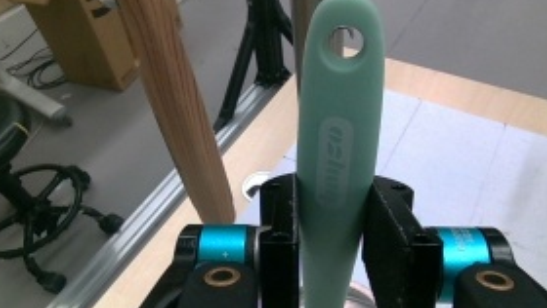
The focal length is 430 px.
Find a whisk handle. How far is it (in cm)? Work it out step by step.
Position in the image: (170, 94)
Opposite edges: (149, 97), (195, 82)
Apparent span = √((195 − 149)² + (97 − 82)²) = 48 px
True span ≈ 1.5 cm
Distance from the camera = focal length × true span / apparent span = 430 × 1.5 / 48 = 13.4 cm
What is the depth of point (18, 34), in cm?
202.5
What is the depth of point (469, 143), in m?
0.584
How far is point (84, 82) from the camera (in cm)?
173.6
